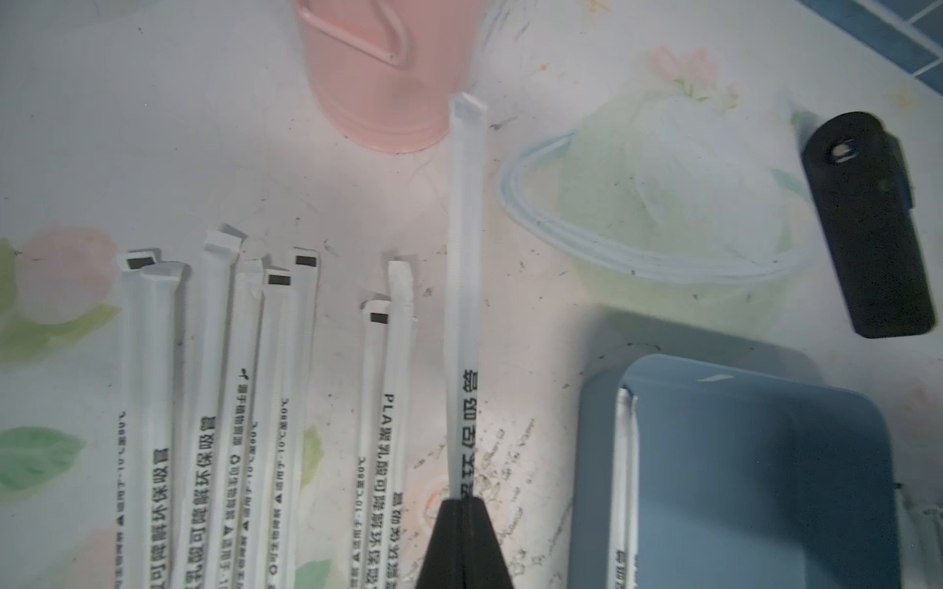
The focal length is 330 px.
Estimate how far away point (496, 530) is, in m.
0.182
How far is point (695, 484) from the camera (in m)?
0.209
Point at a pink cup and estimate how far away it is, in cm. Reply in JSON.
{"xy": [388, 52], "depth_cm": 13.2}
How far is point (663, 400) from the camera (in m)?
0.212
